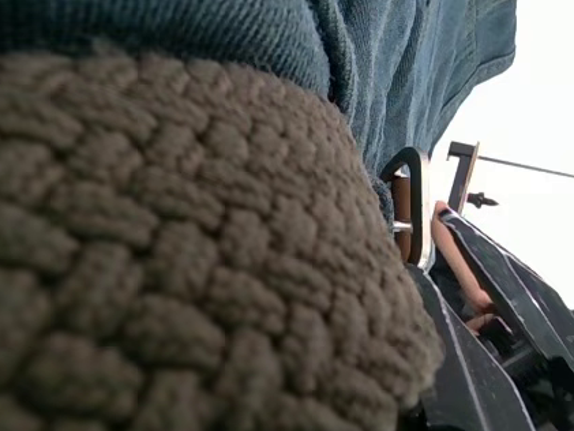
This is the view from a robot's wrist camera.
Estimate how far from the lens the braided belt near x=82, y=321 is. Tell me briefly. I'd say 4.3 centimeters.
Estimate how far from the lens pixel x=292, y=142 is. Tell me briefly. I'd say 6.2 centimeters.
Estimate how far from the lens pixel x=331, y=83 is. Tell me briefly. I'd say 9.2 centimeters.
Estimate how far from the lens pixel x=179, y=401 is. Tell me briefly. I'd say 4.3 centimeters.
Estimate how far from the lens pixel x=393, y=266 is. Tell me briefly. I'd say 6.5 centimeters.
